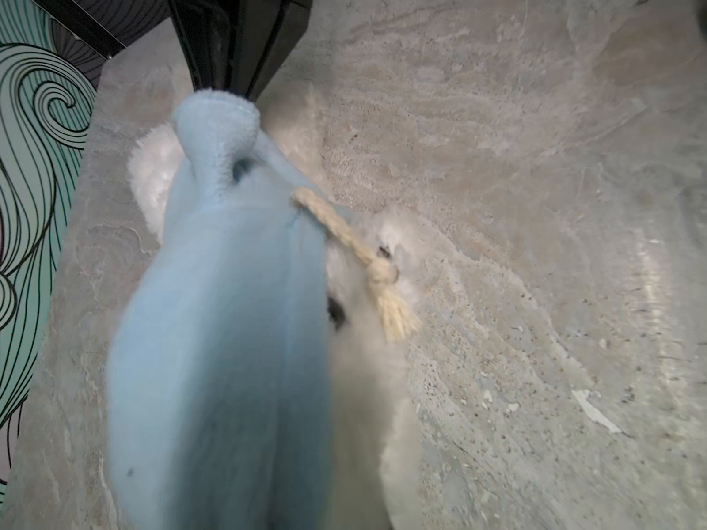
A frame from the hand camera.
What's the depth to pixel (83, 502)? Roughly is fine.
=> 0.28 meters.
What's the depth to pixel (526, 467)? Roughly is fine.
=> 0.17 meters.
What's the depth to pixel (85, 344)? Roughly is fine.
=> 0.34 meters.
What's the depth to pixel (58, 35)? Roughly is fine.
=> 0.49 meters.
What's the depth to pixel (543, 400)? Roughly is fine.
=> 0.17 meters.
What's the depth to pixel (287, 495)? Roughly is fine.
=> 0.08 meters.
